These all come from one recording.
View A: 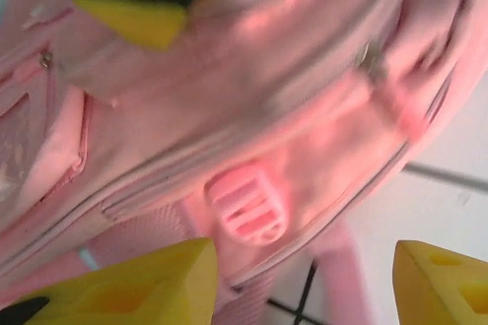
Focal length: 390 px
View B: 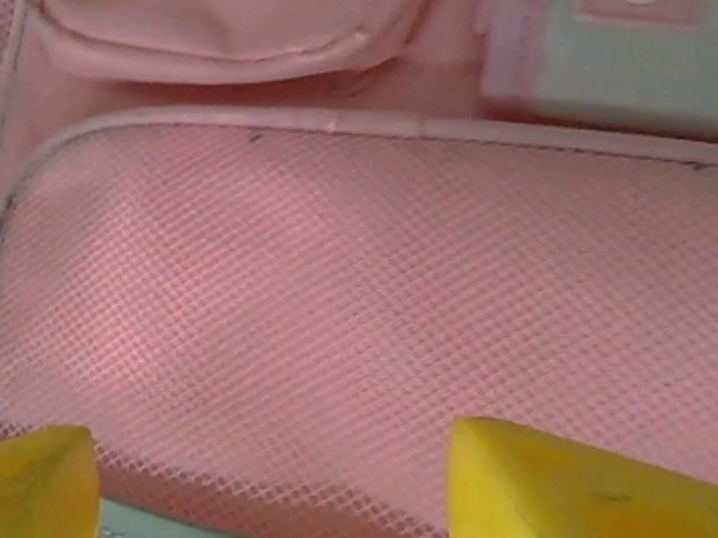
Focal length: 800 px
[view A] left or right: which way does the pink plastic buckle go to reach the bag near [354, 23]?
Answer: right
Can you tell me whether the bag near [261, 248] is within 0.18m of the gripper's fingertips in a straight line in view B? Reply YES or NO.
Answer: YES
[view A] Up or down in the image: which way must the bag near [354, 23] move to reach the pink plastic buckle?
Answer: down
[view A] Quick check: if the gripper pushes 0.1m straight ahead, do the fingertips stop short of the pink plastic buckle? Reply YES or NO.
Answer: NO
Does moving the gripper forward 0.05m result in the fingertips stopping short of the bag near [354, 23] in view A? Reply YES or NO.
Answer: YES
